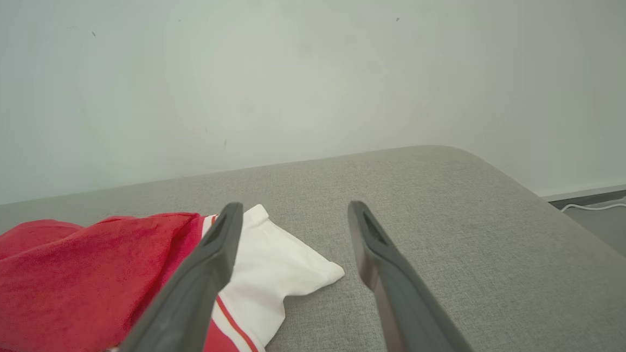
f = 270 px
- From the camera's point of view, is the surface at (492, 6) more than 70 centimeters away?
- no
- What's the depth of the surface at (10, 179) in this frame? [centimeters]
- Somewhere near 54.9 centimeters.
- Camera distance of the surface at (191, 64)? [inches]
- I'd say 19.4 inches.
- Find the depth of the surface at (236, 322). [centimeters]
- About 18.9 centimeters from the camera.
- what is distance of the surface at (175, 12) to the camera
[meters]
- Approximately 0.452 meters.
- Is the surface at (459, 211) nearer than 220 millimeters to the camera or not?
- no
